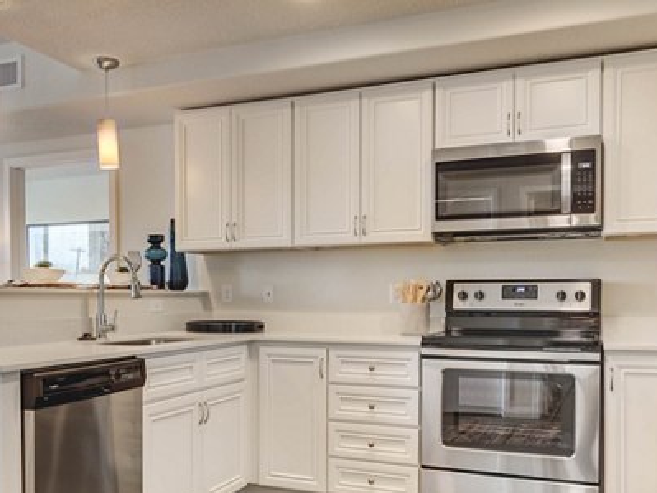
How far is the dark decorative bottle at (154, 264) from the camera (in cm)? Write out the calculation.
Edge pixels: (157, 233), (153, 287)
True size ~ 33.5 cm
Apparent size = sqrt((157 - 153)**2 + (287 - 233)**2) = 54 px
Focal length ~ 670 px
Depth = focal length * true size / apparent size = 670 * 33.5 / 54 = 415.6 cm
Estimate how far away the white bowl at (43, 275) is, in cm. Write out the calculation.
Edge pixels: (21, 275), (63, 275)
True size ~ 20.9 cm
Apparent size = 63 - 21 = 42 px
Depth = focal length * true size / apparent size = 670 * 20.9 / 42 = 333.4 cm
